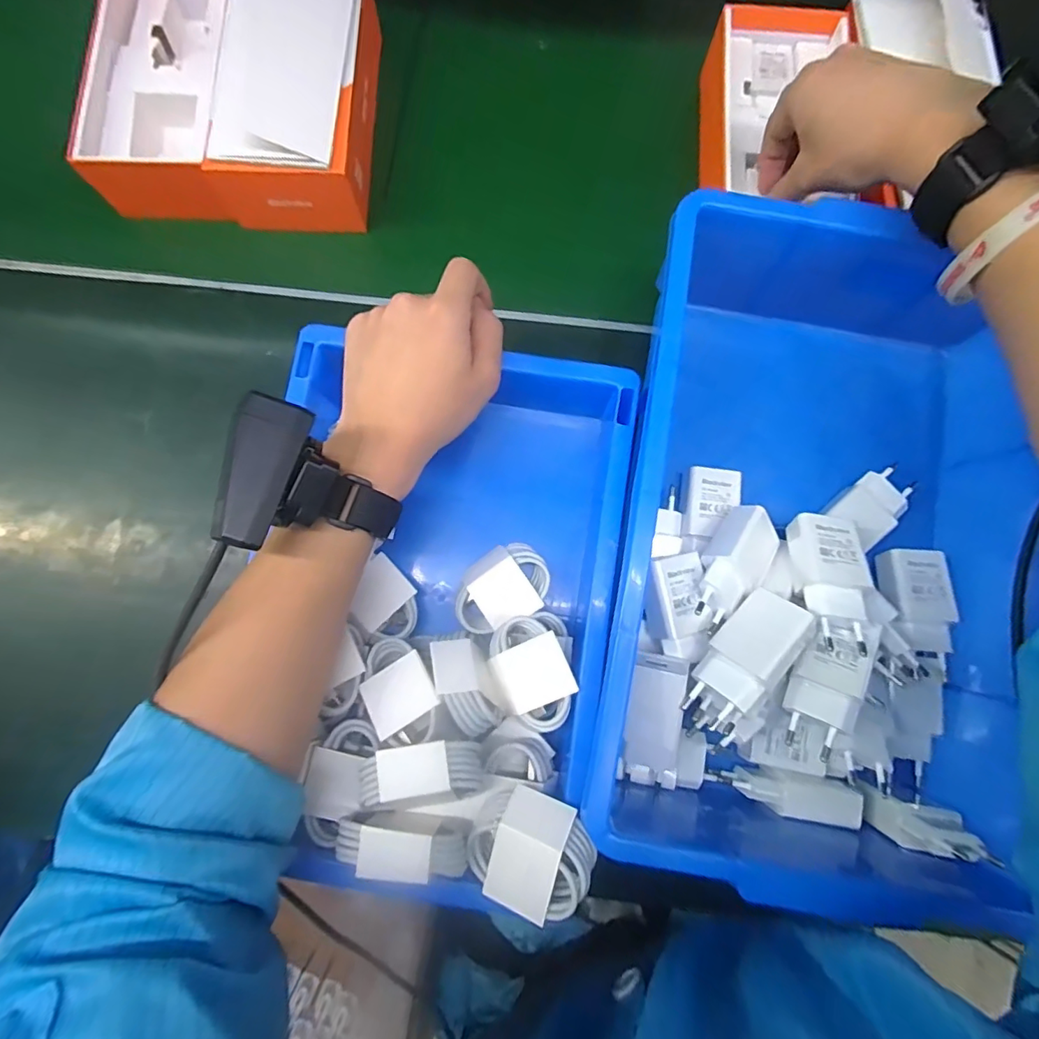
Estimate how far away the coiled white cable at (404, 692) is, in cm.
30.5
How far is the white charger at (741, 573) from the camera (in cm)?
32.1
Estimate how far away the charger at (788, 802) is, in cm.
32.6
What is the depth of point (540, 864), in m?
0.26
